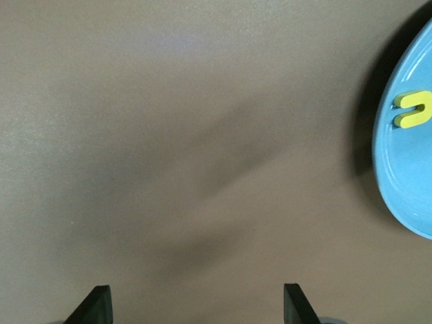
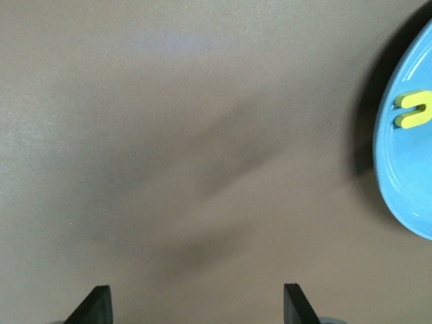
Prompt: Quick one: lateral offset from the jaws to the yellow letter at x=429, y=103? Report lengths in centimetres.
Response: Right by 15.5 cm.

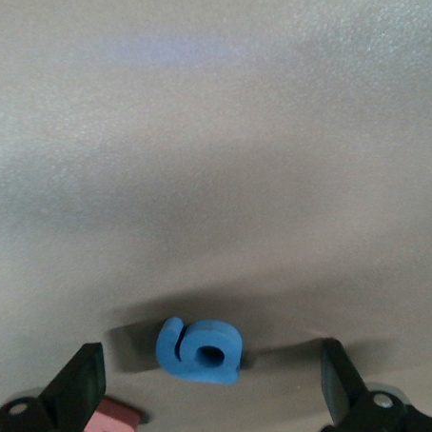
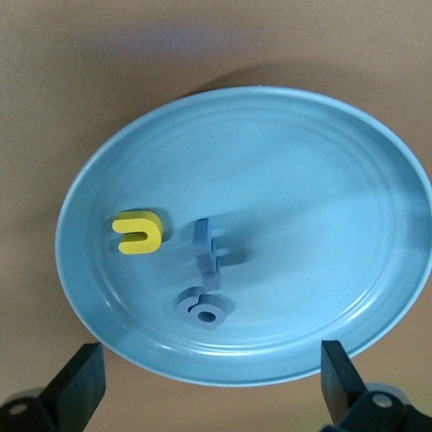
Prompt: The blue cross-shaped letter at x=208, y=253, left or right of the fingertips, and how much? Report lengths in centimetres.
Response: Left by 0.4 cm.

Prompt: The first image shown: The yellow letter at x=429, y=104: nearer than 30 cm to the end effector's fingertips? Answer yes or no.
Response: Yes.

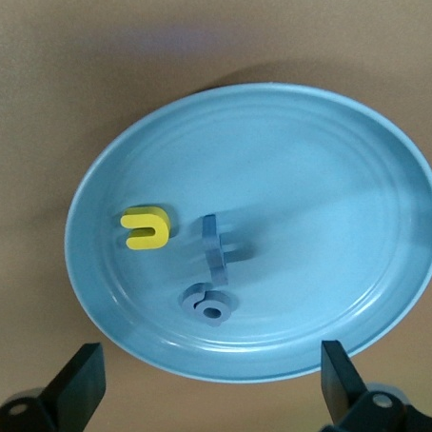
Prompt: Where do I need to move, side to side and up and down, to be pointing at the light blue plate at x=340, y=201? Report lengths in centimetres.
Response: Right by 6.7 cm; up by 6.1 cm.

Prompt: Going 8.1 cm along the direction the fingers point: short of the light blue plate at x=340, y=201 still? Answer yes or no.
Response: No.

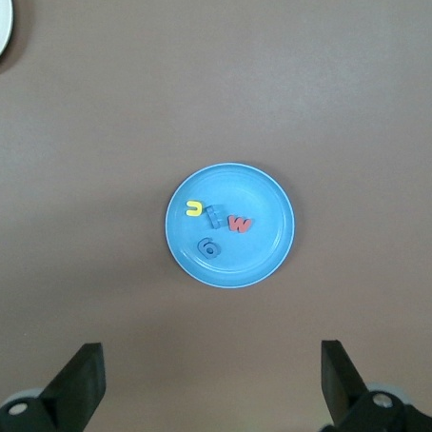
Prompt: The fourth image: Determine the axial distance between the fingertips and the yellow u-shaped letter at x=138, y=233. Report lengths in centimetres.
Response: About 4.1 cm.

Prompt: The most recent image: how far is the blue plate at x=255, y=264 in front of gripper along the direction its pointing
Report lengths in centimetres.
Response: About 42.2 cm.

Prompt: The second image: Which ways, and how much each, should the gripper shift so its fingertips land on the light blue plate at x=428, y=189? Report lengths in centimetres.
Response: Right by 18.0 cm; up by 4.6 cm; forward by 7.2 cm.

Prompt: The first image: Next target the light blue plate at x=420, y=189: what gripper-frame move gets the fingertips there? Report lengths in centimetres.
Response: Right by 17.5 cm; up by 4.6 cm; forward by 7.3 cm.

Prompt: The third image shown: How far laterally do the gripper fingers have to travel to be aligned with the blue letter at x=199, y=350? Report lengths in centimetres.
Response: Left by 0.5 cm.

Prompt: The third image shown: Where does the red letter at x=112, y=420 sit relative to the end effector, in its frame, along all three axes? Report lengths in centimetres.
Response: Left by 4.2 cm; down by 2.6 cm; back by 1.4 cm.

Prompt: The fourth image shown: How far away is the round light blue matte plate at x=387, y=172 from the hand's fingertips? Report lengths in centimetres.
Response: About 11.8 cm.

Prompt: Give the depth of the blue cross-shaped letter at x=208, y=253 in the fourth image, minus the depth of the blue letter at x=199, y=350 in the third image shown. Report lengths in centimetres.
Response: 5.3 cm.

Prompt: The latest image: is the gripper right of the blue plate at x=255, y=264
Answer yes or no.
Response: No.

